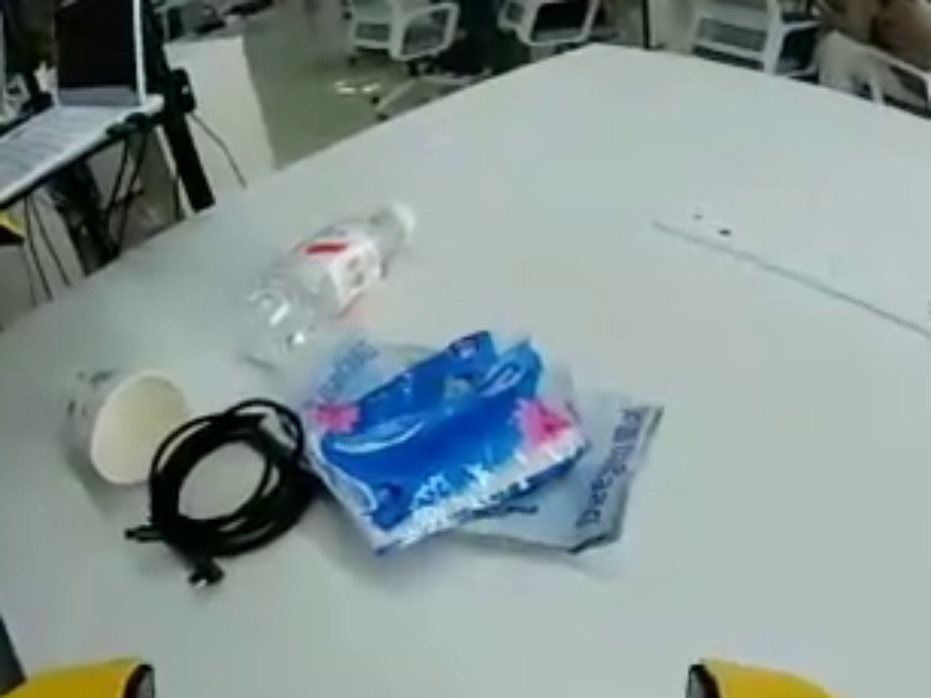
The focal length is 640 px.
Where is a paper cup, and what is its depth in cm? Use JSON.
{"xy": [119, 417], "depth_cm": 36.1}
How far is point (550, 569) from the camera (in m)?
0.294
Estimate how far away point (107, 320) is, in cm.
55.8
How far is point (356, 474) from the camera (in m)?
0.316
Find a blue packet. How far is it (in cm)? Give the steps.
Pixel: (423, 441)
Edges: (320, 473), (544, 364)
Span in the image = √((544 − 320)² + (473 − 364)²) = 249 px
True span ≈ 13.4 cm
Distance from the camera = focal length × true span ÷ span in the image = 640 × 13.4 ÷ 249 = 34.4 cm
